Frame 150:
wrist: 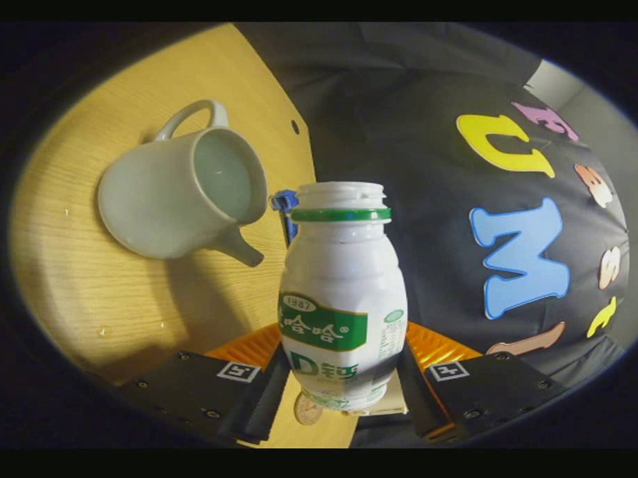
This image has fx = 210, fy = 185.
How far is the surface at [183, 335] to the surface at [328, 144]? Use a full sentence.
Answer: The surface at [183, 335] and the surface at [328, 144] are 586 millimetres apart.
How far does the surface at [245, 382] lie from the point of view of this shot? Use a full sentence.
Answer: The z-distance from the camera to the surface at [245, 382] is 59 millimetres.
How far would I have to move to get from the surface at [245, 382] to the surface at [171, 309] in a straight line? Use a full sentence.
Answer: The estimated distance from the surface at [171, 309] to the surface at [245, 382] is 80 millimetres.
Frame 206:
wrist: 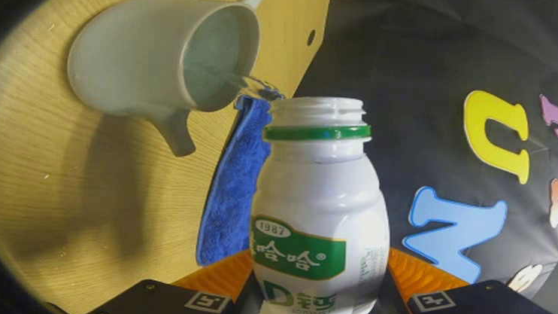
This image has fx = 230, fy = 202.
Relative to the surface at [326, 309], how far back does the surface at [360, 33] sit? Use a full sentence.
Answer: Compared with the surface at [326, 309], the surface at [360, 33] is farther from the lens by 444 millimetres.
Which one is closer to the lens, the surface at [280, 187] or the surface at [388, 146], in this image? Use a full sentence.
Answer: The surface at [280, 187] and the surface at [388, 146] differ in depth, and the closer of them is the surface at [280, 187].
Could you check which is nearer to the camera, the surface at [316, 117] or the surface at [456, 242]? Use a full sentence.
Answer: Of the surface at [316, 117] and the surface at [456, 242], the shallower in depth is the surface at [316, 117].
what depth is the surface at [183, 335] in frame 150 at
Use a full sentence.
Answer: Looking through the camera, the surface at [183, 335] in frame 150 is about 102 millimetres away.
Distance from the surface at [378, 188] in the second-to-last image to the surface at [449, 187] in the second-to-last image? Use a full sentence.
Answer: The surface at [449, 187] in the second-to-last image and the surface at [378, 188] in the second-to-last image are 482 millimetres apart.
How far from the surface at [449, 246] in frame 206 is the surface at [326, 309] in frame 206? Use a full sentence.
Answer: The 3D distance between the surface at [326, 309] in frame 206 and the surface at [449, 246] in frame 206 comes to 604 millimetres.
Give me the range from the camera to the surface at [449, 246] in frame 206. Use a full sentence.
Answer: Looking through the camera, the surface at [449, 246] in frame 206 is about 442 millimetres away.
